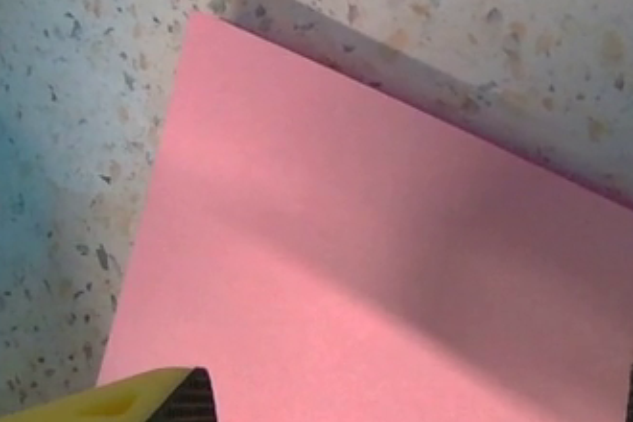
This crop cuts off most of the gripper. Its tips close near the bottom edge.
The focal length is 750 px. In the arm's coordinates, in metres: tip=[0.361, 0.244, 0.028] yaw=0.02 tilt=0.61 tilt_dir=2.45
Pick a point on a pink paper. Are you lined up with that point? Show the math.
Pink paper: pixel (419, 315)
Going straight down, the gripper lands at: (478, 357)
Offset right in the image ~ -0.009 m
Offset up in the image ~ 0.005 m
Image right, in the arm's axes = (cos(yaw), sin(yaw)) = (cos(0.02), sin(0.02)) = (1.000, 0.020)
Image up, in the arm's axes = (-sin(yaw), cos(yaw)) = (-0.020, 1.000)
Move = offset right * image right + offset up * image up = -0.009 * (1.000, 0.020) + 0.005 * (-0.020, 1.000) = (-0.009, 0.005) m
Target = tip + move = (0.361, 0.244) + (-0.009, 0.005) = (0.352, 0.249) m
Distance to move = sqrt((-0.009)**2 + 0.005**2) = 0.010 m
Lined up (within 0.02 m)? 0.010 < 0.02, so yes
